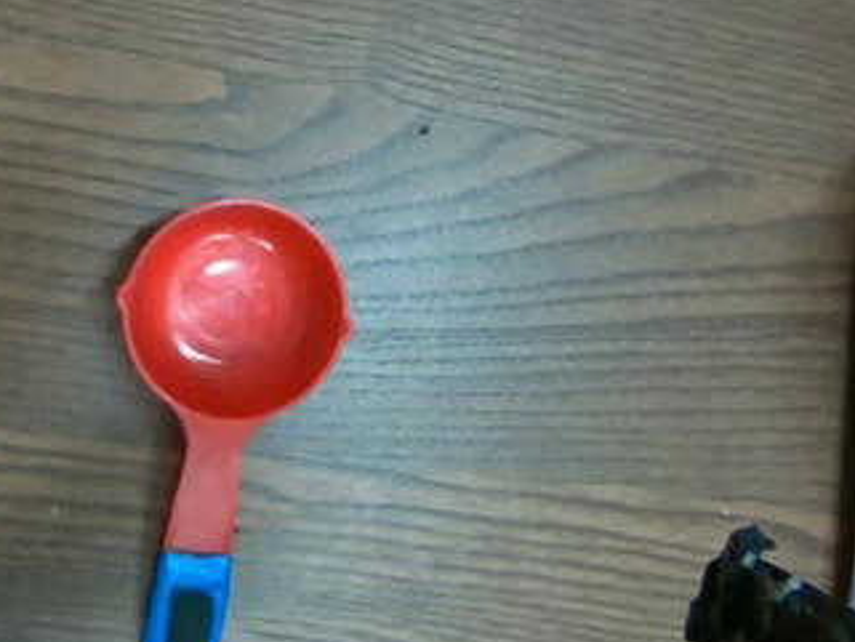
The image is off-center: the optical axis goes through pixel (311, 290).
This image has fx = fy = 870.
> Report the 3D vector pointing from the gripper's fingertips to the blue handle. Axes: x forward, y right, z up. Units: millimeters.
161, -35, -53
